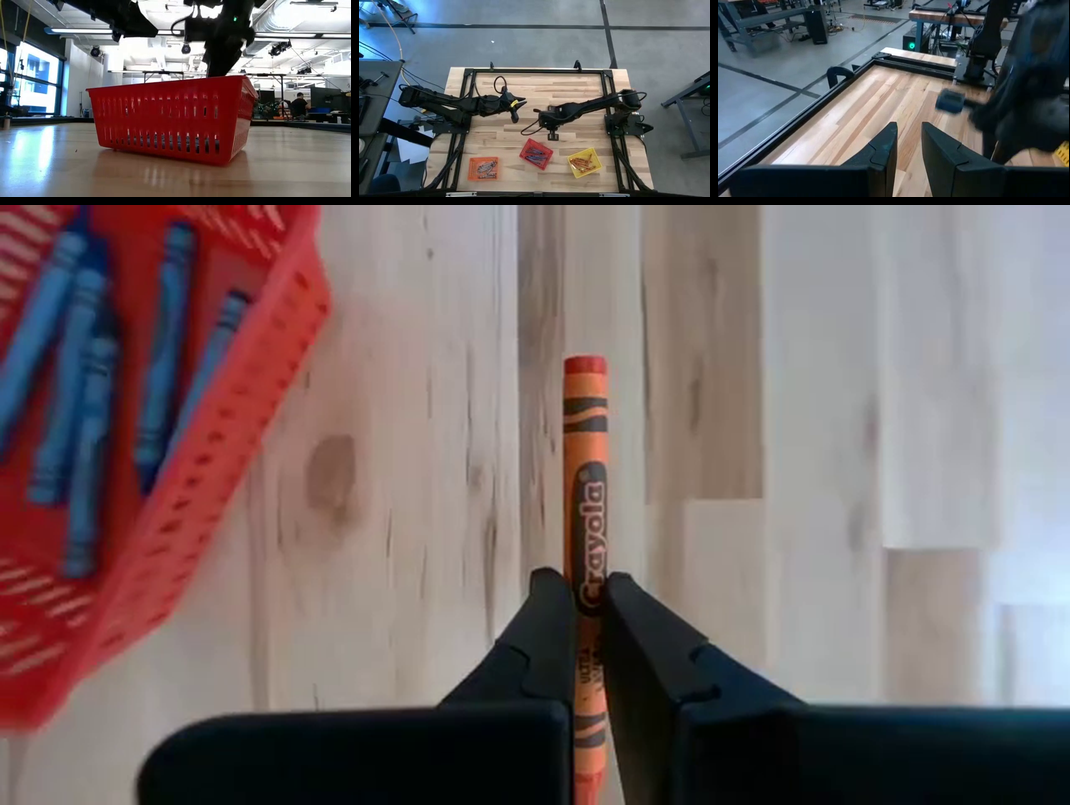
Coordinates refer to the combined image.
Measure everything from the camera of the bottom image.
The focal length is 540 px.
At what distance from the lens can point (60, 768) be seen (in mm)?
185

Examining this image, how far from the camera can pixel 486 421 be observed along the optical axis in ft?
0.626

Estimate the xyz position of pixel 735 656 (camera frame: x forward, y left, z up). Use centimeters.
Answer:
(19.5, -6.8, -5.4)

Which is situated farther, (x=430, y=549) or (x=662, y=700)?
(x=430, y=549)

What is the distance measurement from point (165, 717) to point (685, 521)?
19.6cm

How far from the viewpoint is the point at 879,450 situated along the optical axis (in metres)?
0.197

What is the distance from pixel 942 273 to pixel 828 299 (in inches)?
1.75

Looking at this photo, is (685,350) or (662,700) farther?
(685,350)

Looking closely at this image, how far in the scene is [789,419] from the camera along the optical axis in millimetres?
195

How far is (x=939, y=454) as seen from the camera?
0.198 m

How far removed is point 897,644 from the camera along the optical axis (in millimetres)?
197

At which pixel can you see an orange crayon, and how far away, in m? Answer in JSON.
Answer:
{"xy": [583, 490], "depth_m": 0.096}

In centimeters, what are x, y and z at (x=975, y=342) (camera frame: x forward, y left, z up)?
(19.8, -15.9, 6.0)

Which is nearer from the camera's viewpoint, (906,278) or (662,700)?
(662,700)

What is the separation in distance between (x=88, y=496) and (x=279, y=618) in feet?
0.239

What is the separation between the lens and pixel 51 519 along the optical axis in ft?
0.592

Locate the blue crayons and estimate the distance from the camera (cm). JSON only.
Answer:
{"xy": [76, 389], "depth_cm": 17.5}

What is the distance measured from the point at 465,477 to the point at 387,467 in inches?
1.09

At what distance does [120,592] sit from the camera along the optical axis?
135mm
